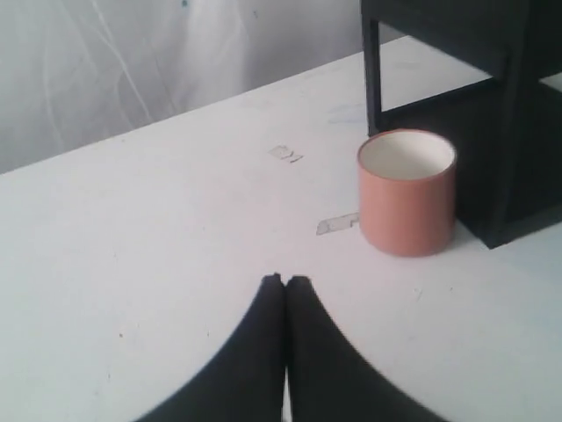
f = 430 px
From this vantage point, how far off is the spot at (148, 114) in cm? I'd estimate 74.6 centimetres.
Compute the depth of the spot at (349, 120) in camera coordinates. I need it in cm. It's 61.4 centimetres away.
closer to camera: the spot at (435, 404) or the spot at (223, 93)? The spot at (435, 404) is in front.
